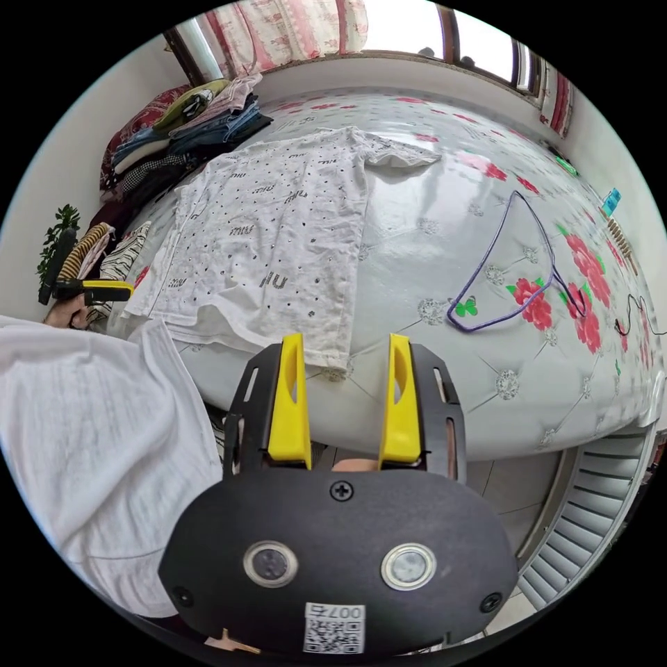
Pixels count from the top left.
Operator: Is it the surface at (463, 341) or the surface at (316, 210) that's farther from the camera?
Robot: The surface at (316, 210)
Operator: The surface at (180, 278) is how far from the camera?
Robot: Roughly 27.7 centimeters
Operator: Is the surface at (332, 371) farther from the camera than the surface at (477, 232), or is it the other way around?
Robot: The surface at (477, 232)
Operator: Depth of the surface at (313, 335) from the viewer?
Robot: Roughly 20.1 centimeters
